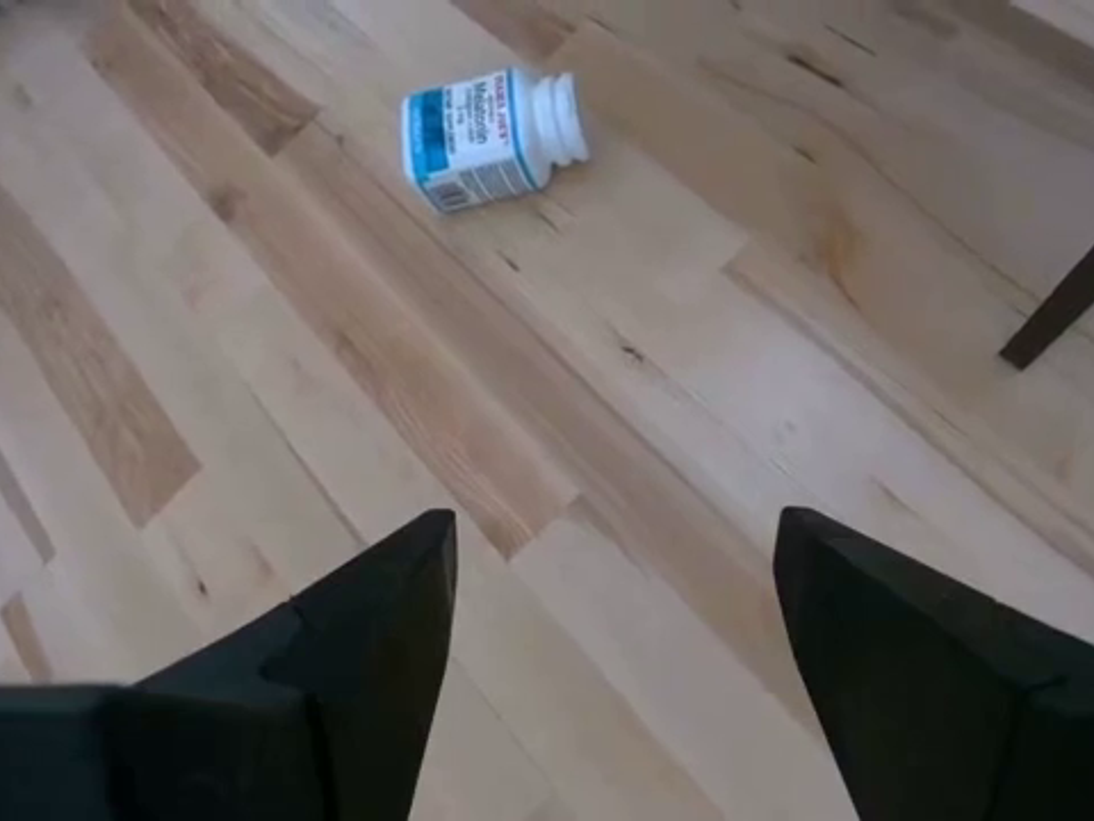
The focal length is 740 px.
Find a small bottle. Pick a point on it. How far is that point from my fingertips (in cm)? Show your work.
Where the fingertips would meet: at (627, 545), depth ≈ 10.9 cm
Small bottle: at (488, 126), depth ≈ 33.3 cm
Forward = object depth - fingertip depth = 33.3 - 10.9 = 22.4 cm
Right of the fingertips ≈ -4.1 cm
Down from the fingertips ≈ -15.0 cm
Straight-line distance = √(forward² + right² + down²) = √(22.4² + (-4.1)² + (-15.0)²) = 27.3 cm
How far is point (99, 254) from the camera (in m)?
0.432
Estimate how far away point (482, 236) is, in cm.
36.5
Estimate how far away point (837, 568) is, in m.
0.086
